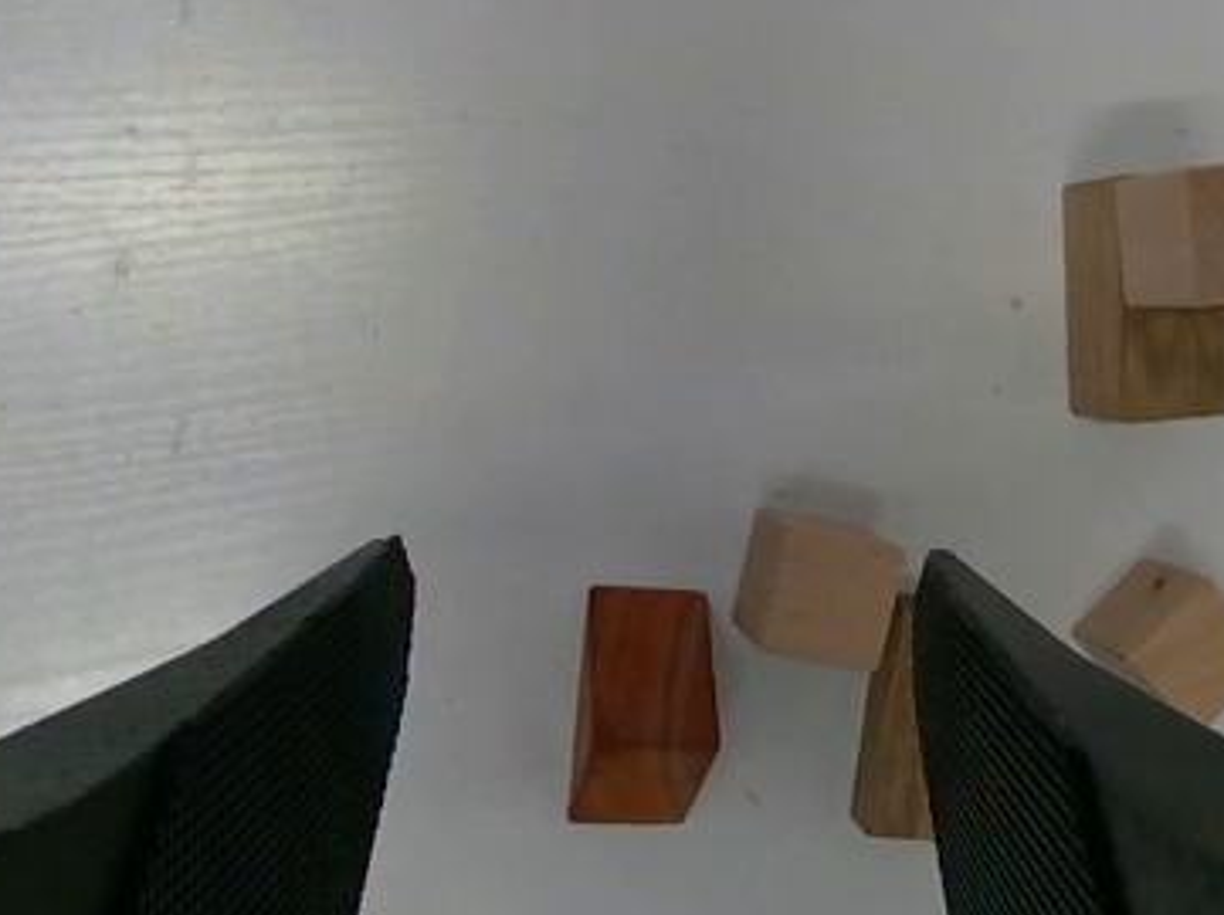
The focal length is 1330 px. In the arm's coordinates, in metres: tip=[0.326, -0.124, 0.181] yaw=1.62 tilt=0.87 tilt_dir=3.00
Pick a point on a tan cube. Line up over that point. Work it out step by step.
Tan cube: pixel (822, 584)
Where the gripper would land: (533, 456)
Error right in the picture ≈ 0.064 m
Error up in the picture ≈ -0.028 m
Picture right, in the arm's axes = (cos(yaw), sin(yaw)) = (cos(1.62), sin(1.62)) = (-0.049, 0.999)
Picture up, in the arm's axes = (-sin(yaw), cos(yaw)) = (-0.999, -0.049)
Move = error right × picture right + error up × picture up = 0.064 × (-0.049, 0.999) + (-0.028) × (-0.999, -0.049) = (0.025, 0.065) m
Target = tip + move = (0.326, -0.124) + (0.025, 0.065) = (0.351, -0.059) m
Length of the move = √(0.025² + 0.065²) = 0.070 m
Lined up already (within 0.02 m)? 0.070 ≥ 0.02, so no
